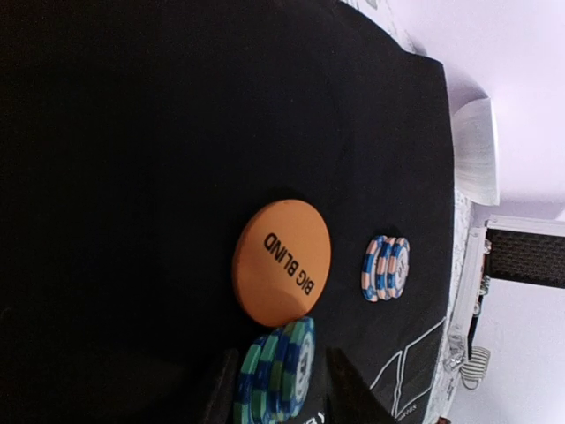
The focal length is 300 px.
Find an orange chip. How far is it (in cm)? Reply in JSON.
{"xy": [283, 251], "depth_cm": 10.8}
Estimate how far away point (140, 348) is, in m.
0.071
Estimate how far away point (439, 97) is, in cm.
22.8
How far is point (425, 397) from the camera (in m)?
0.273
